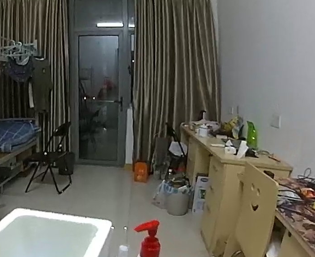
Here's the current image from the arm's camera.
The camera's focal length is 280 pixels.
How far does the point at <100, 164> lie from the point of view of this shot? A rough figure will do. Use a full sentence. The distance from the camera to the point at <100, 164> is 13 feet.
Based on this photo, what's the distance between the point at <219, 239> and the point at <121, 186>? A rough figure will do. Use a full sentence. A straight line from the point at <219, 239> to the point at <121, 186> would be 5 feet long.
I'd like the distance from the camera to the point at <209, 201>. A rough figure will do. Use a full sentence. Along the camera's viewing axis, the point at <209, 201> is 7 feet out.
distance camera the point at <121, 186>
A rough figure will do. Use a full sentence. The camera is separated from the point at <121, 186> by 10 feet.
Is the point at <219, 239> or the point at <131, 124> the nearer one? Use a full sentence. Looking at the point at <219, 239> and the point at <131, 124>, the camera sits closer to the point at <219, 239>.
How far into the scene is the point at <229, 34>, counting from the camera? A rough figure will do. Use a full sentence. The distance from the camera to the point at <229, 34> is 11 feet.
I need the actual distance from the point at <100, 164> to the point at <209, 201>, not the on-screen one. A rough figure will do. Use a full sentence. distance from the point at <100, 164> to the point at <209, 201> is roughly 8 feet
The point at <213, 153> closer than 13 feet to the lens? Yes.
